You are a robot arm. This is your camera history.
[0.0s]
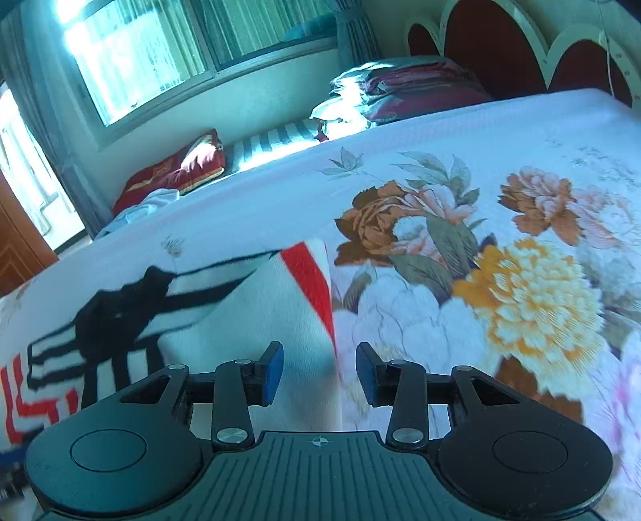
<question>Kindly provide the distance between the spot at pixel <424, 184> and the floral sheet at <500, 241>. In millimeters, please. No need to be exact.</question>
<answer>The straight-line distance between the spot at pixel <424, 184> and the floral sheet at <500, 241> is 109 millimetres.</answer>
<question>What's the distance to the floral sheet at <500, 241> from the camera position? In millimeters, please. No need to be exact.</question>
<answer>Along the camera's viewing axis, the floral sheet at <500, 241> is 208 millimetres out.</answer>
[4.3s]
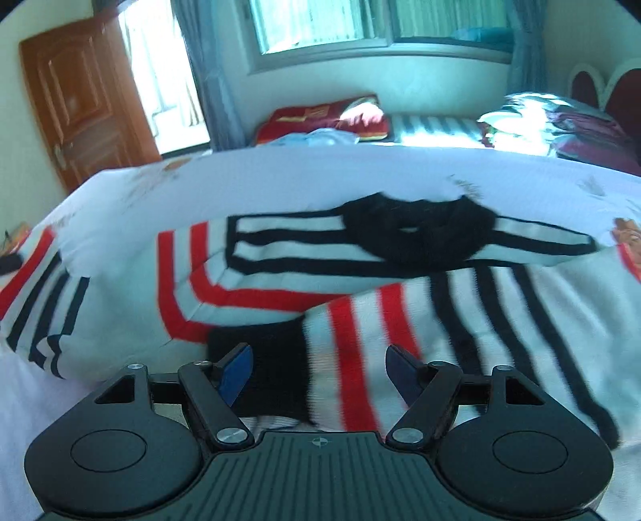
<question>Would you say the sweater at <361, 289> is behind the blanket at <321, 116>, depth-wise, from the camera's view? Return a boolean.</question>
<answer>False</answer>
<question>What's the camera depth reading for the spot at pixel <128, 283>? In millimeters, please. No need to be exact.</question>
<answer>The estimated depth of the spot at pixel <128, 283> from the camera is 287 millimetres.</answer>
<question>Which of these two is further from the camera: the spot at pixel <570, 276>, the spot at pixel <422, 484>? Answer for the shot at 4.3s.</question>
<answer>Between the spot at pixel <570, 276> and the spot at pixel <422, 484>, the object deeper in the scene is the spot at pixel <570, 276>.</answer>
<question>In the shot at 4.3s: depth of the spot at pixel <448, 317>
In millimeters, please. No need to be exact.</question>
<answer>Judging by eye, the spot at pixel <448, 317> is 189 millimetres from the camera.</answer>
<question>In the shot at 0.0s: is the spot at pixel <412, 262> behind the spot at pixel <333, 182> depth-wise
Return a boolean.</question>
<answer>False</answer>
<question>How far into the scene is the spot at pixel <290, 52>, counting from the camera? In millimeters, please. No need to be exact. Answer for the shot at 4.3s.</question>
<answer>From the lens, the spot at pixel <290, 52> is about 1448 millimetres away.</answer>
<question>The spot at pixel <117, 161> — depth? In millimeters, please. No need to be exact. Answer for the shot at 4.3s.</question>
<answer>The z-distance from the camera to the spot at pixel <117, 161> is 1898 millimetres.</answer>
